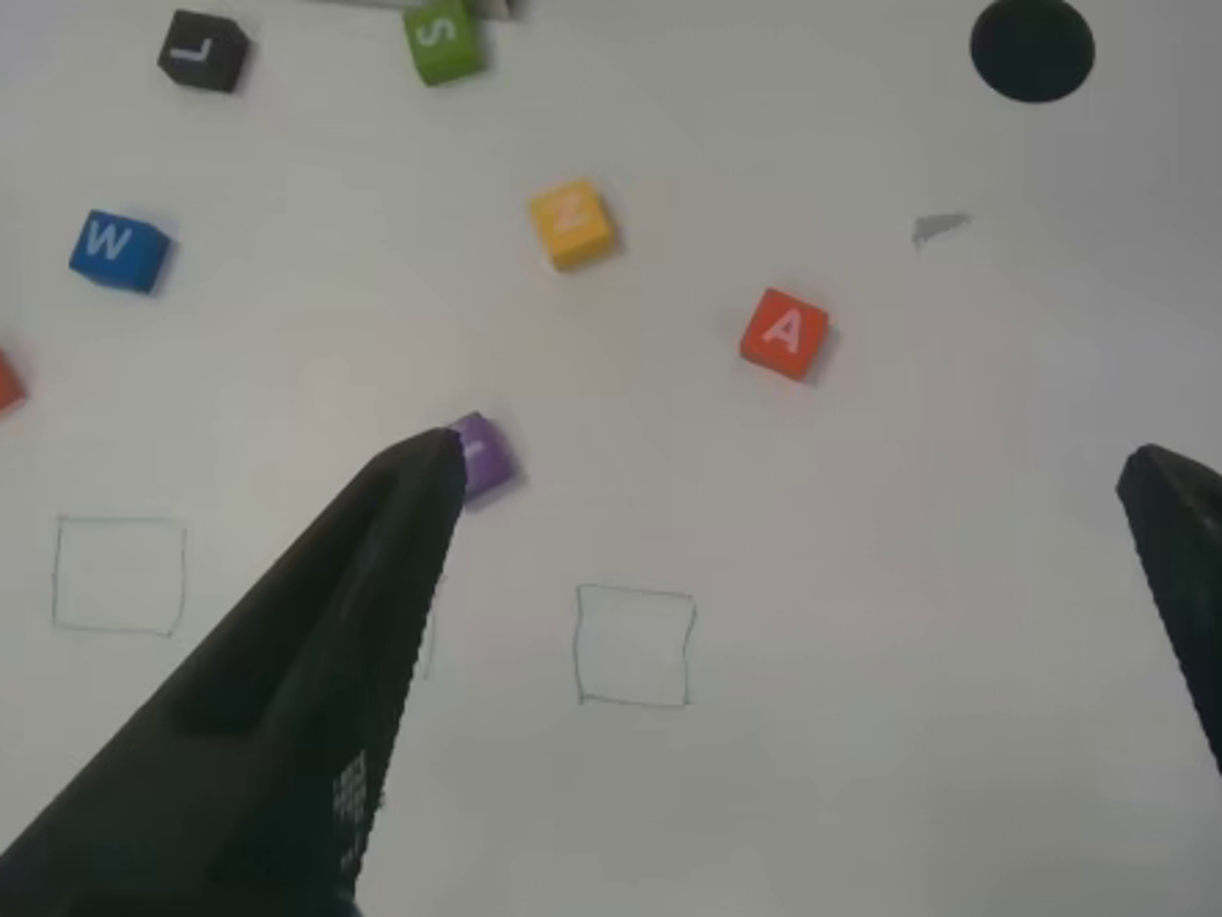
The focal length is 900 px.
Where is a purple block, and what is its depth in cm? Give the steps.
Position in the image: (488, 458)
Endpoints: (474, 413), (491, 488)
Size in pixels = √((491 − 474)² + (488 − 413)²) = 77 px
Actual size ≈ 3.3 cm
Depth = focal length × actual size / size in pixels = 900 × 3.3 / 77 = 38.6 cm
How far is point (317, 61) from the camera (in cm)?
43.0
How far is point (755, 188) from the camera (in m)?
0.416
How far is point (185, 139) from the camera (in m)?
0.424
